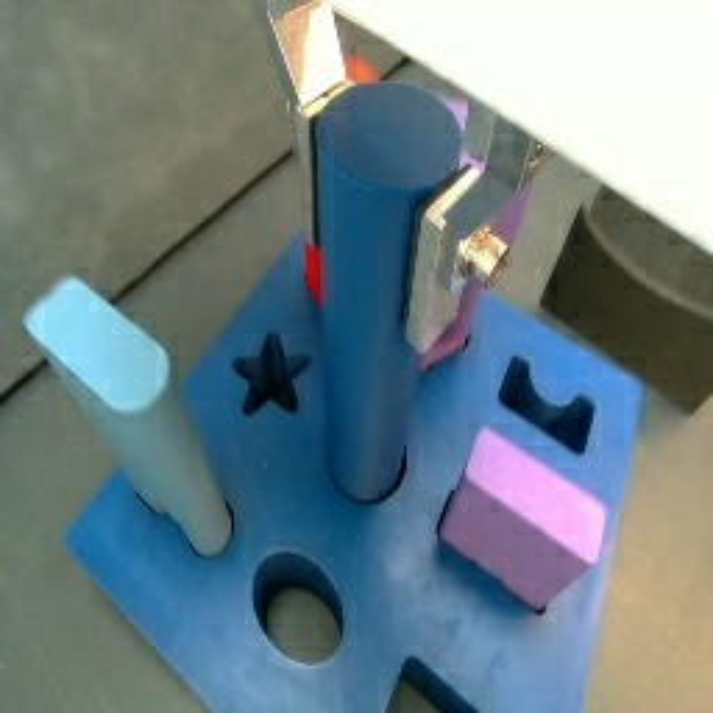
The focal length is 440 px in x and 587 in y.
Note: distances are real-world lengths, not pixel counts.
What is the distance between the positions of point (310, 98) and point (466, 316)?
0.466 ft

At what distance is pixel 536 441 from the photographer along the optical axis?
0.781 feet

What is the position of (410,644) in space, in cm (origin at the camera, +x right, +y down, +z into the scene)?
(2.8, 9.4, 19.1)

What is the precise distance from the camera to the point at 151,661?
0.23m

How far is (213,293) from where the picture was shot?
34.7 cm

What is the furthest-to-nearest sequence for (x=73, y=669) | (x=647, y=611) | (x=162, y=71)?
(x=162, y=71) > (x=647, y=611) > (x=73, y=669)

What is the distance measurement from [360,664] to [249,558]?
0.06 metres

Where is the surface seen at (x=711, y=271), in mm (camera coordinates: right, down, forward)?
(285, -52, 338)

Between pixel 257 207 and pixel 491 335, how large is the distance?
0.23m

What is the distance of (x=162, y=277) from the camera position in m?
0.35

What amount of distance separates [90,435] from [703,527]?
395 mm

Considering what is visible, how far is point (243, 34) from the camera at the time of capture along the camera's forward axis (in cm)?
39.0

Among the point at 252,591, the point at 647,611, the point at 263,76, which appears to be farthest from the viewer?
the point at 263,76

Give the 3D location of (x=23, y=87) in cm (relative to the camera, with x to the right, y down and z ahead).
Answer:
(-22.3, -14.1, 29.8)

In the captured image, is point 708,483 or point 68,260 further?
point 68,260

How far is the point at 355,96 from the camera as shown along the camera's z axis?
13.6 cm

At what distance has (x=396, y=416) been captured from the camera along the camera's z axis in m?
0.19

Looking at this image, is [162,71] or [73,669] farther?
[162,71]

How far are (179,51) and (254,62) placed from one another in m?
0.07

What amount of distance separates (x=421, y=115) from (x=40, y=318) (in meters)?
0.13

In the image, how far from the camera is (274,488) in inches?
8.75

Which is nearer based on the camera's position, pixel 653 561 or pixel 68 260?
pixel 653 561

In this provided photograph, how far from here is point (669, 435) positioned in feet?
0.98
